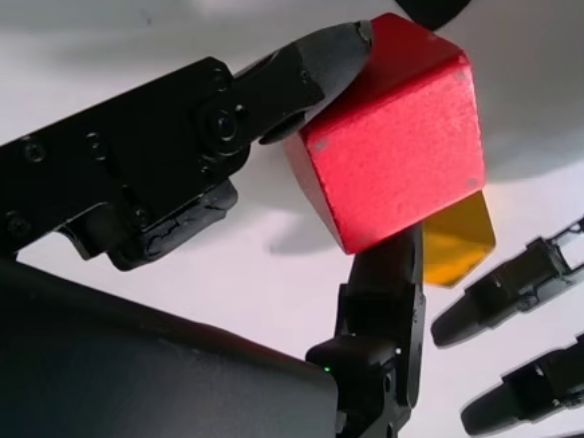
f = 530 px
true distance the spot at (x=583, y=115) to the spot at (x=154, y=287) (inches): 11.4
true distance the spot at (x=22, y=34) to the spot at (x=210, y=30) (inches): 3.2
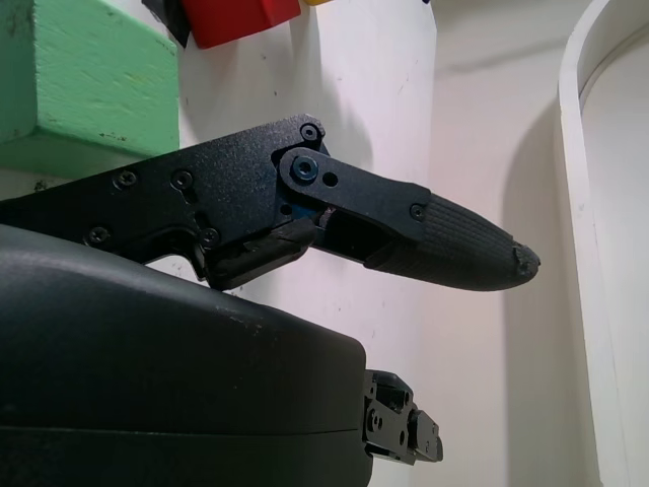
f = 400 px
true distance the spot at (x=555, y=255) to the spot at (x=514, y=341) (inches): 6.5
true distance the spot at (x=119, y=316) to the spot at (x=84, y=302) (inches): 0.2
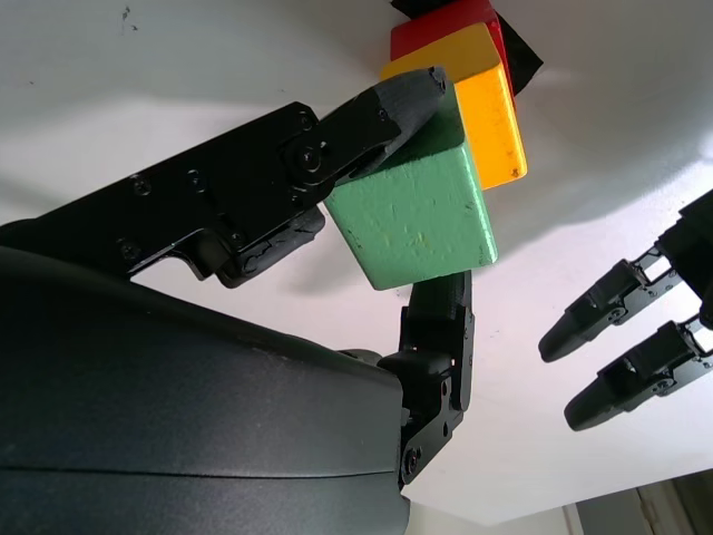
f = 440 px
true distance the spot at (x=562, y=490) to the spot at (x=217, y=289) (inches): 23.3
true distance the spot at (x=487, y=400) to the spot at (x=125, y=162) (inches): 16.2
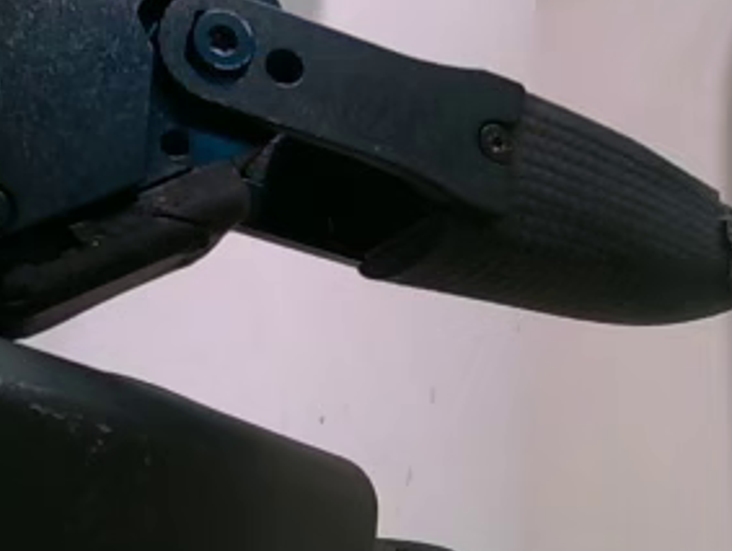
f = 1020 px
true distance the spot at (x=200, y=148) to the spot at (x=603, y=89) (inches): 29.0
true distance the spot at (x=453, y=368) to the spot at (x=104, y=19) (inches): 17.3
